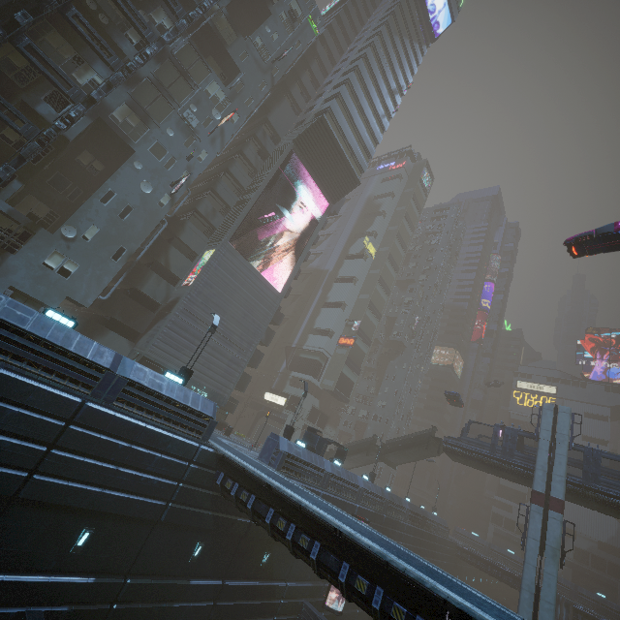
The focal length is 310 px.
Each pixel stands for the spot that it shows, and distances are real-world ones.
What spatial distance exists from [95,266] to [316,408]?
3957 cm

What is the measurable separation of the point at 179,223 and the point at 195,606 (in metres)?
27.6

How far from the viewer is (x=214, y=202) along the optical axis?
1261 inches

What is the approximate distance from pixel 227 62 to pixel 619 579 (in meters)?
110

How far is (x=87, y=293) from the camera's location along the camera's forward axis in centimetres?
2275

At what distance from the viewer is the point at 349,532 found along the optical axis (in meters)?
10.8

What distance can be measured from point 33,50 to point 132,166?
7696 millimetres

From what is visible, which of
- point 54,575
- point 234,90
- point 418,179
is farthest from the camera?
point 418,179

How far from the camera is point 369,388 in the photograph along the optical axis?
226ft

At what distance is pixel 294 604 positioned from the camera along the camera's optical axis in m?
21.7

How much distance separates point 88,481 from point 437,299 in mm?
77759

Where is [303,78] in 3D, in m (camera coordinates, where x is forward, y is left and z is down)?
(40.00, 0.81, -29.81)

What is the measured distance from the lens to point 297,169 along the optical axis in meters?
55.9

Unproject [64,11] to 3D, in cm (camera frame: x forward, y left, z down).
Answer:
(1970, 1561, -1900)

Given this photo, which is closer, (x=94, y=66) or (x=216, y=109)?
(x=94, y=66)

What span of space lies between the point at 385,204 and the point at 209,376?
55012 millimetres

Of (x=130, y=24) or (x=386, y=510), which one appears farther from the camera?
(x=386, y=510)

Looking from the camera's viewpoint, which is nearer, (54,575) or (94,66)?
(54,575)

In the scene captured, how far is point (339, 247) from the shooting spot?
2677 inches

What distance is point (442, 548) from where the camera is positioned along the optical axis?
4353 centimetres

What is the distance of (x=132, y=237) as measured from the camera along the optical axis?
24766mm

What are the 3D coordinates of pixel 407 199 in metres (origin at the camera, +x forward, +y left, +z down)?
(69.38, -21.79, -24.82)

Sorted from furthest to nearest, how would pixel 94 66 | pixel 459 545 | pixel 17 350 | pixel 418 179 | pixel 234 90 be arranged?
1. pixel 418 179
2. pixel 459 545
3. pixel 234 90
4. pixel 94 66
5. pixel 17 350
